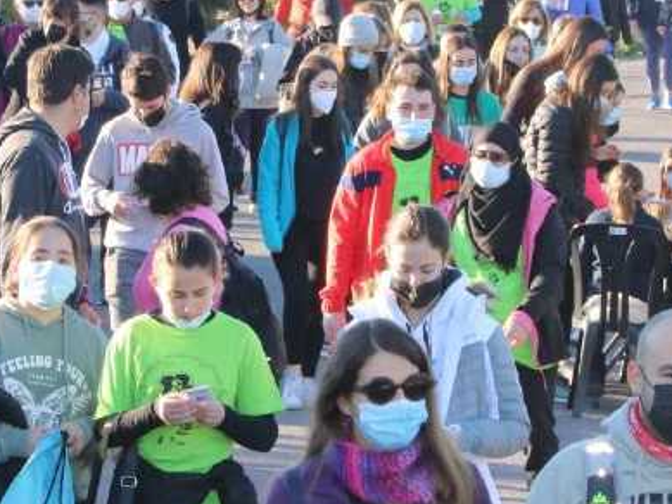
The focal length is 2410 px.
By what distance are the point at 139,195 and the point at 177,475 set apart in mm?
2300

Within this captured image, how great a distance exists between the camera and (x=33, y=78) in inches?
339

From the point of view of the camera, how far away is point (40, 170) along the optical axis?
853cm

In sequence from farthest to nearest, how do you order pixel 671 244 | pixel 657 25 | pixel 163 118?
pixel 657 25 → pixel 671 244 → pixel 163 118

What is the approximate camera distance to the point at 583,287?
12.2 metres

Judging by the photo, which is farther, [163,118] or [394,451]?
[163,118]

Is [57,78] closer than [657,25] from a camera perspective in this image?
Yes

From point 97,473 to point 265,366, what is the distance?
0.60 m

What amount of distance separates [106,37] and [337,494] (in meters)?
9.64

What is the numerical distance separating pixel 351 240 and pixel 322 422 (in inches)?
180

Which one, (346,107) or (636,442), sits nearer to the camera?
(636,442)

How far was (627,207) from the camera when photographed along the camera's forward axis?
12.1 metres

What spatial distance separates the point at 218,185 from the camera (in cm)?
1015

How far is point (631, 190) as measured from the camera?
1209 cm

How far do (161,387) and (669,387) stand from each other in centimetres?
196

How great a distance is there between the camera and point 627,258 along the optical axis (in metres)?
12.1

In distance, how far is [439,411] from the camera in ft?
16.9

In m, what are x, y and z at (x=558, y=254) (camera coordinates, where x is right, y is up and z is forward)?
(0.85, -0.01, 9.25)

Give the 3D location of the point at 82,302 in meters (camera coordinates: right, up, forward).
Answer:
(-0.77, -0.15, 7.30)

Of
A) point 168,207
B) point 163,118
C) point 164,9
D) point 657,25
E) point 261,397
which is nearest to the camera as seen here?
point 261,397

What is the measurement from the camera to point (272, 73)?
58.6ft

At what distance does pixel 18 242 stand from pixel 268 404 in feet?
2.75

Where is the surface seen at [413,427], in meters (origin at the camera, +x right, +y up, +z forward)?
(0.16, -0.36, 5.01)
